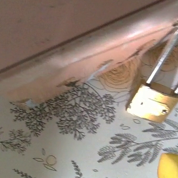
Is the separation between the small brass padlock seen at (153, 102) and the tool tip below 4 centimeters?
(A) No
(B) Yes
A
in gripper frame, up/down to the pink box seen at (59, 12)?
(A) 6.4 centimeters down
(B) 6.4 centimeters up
B
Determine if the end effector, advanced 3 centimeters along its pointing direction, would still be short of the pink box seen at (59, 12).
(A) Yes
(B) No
B
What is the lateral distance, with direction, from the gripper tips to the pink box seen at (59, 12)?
0.7 centimeters left
